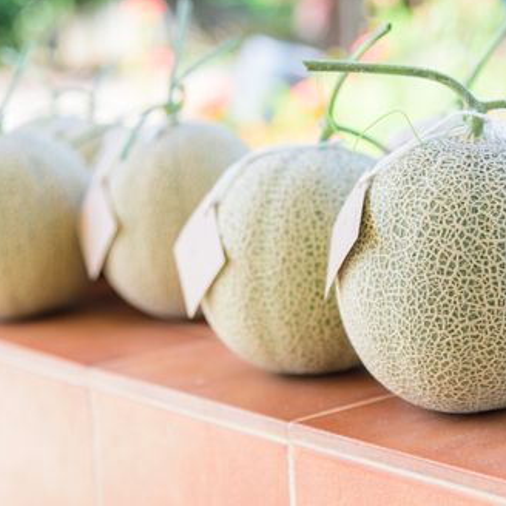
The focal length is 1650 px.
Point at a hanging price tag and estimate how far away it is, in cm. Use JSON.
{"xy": [346, 230], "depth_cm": 87.7}
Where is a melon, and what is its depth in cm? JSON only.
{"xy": [471, 273], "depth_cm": 83.5}
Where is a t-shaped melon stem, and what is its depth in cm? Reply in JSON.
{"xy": [462, 94], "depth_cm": 86.9}
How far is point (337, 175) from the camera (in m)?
0.98
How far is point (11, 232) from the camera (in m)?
1.20
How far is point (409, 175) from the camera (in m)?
0.86
